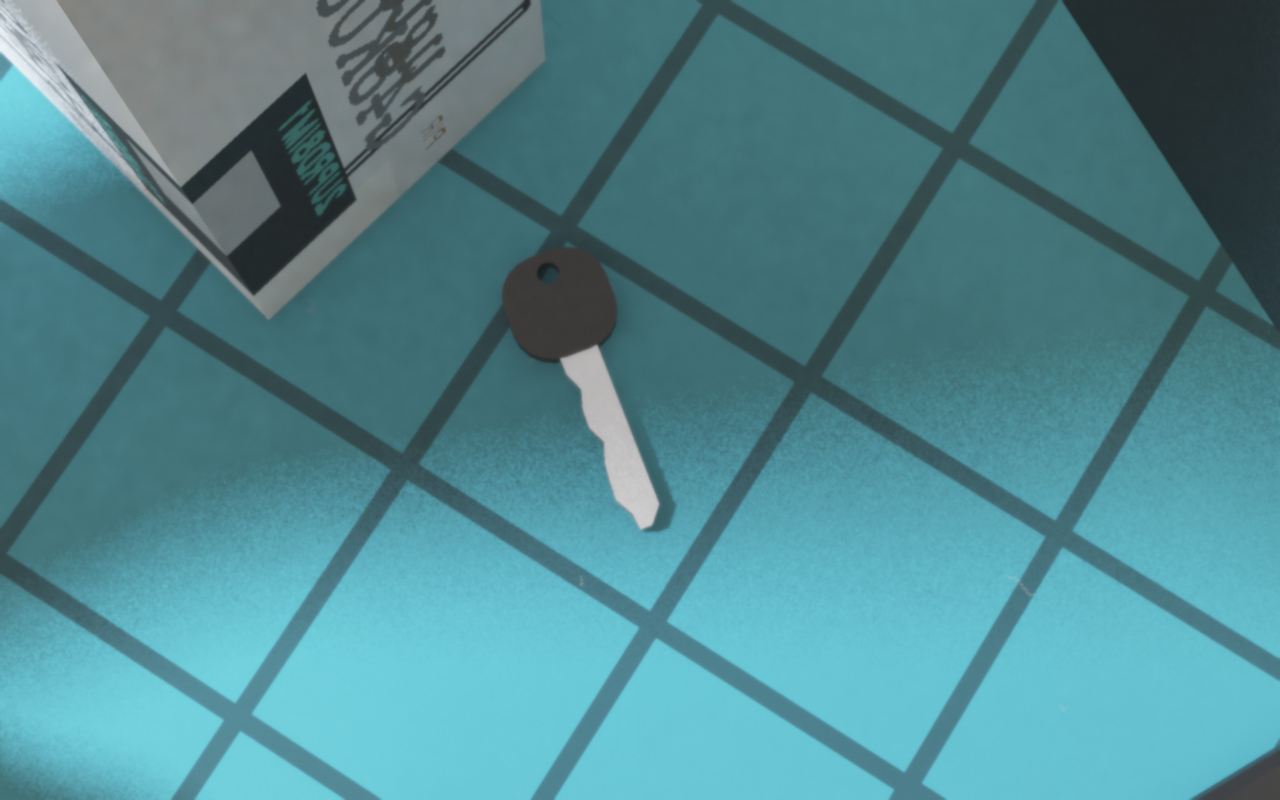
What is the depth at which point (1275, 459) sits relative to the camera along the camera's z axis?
37.5 centimetres

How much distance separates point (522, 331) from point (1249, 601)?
0.449 feet

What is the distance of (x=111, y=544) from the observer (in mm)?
370

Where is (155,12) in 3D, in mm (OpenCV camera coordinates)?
(-58, -47, 254)

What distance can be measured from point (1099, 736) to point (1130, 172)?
10.3cm

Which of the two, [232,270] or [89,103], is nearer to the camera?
[89,103]

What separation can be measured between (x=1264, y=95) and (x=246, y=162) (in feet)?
0.479

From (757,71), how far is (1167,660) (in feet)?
0.424

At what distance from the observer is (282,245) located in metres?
0.353

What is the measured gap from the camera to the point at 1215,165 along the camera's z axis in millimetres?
278

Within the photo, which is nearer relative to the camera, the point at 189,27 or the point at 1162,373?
the point at 189,27

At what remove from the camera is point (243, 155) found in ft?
1.015

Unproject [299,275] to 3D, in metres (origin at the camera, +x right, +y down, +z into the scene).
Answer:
(-0.060, -0.022, 0.372)

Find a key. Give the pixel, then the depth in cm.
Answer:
(575, 341), 37.4 cm

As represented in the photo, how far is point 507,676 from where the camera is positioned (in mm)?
366

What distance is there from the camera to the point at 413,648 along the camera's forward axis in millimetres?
367

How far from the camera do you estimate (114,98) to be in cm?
27.3

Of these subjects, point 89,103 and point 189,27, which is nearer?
point 189,27
